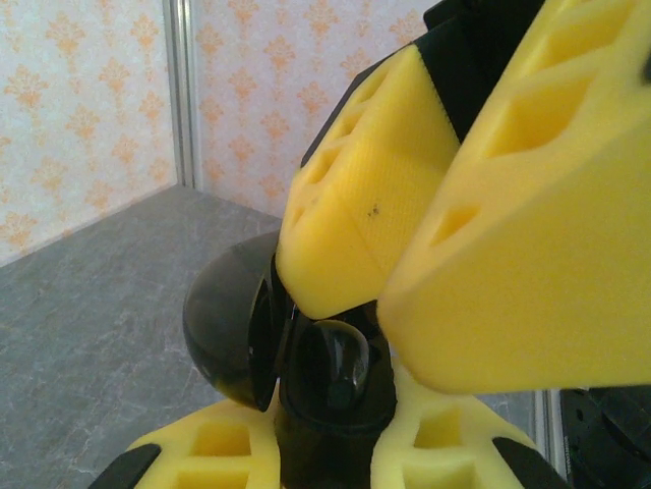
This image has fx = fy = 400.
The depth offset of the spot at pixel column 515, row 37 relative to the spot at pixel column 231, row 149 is -0.709 metres.
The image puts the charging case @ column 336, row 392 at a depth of 0.065 metres.
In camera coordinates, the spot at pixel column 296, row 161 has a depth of 0.753 metres.
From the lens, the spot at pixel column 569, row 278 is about 0.039 metres away.
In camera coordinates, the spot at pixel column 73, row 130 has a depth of 0.610 metres.
